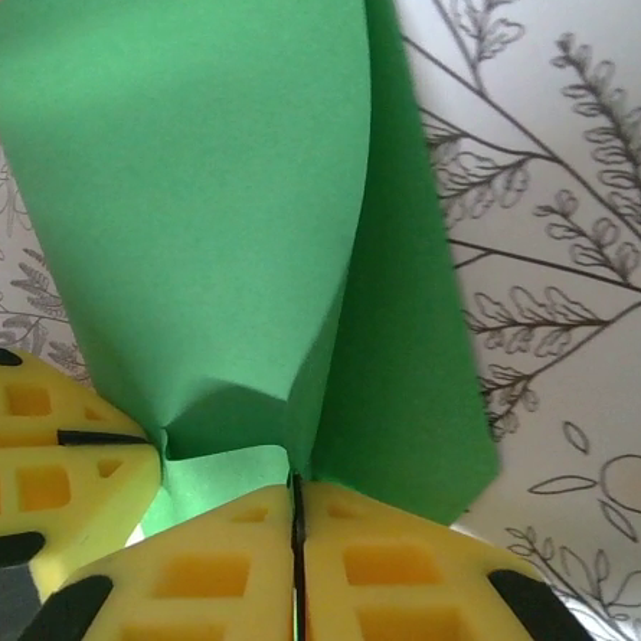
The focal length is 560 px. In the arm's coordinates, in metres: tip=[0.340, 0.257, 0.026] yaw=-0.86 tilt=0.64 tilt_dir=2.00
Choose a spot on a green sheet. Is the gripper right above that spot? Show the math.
Green sheet: at (202, 108)
Where the gripper would land: (337, 473)
Offset right in the picture ≈ -0.026 m
Offset up in the picture ≈ 0.065 m
Picture right, in the arm's axes = (cos(yaw), sin(yaw)) = (cos(-0.86), sin(-0.86)) = (0.652, -0.758)
Picture up, in the arm's axes = (-sin(yaw), cos(yaw)) = (0.758, 0.652)
Move = offset right × picture right + offset up × picture up = -0.026 × (0.652, -0.758) + 0.065 × (0.758, 0.652) = (0.032, 0.062) m
Target = tip + move = (0.340, 0.257) + (0.032, 0.062) = (0.372, 0.319) m
Length of the move = √(0.032² + 0.062²) = 0.070 m
Lined up (within 0.02 m)? 0.070 ≥ 0.02, so no
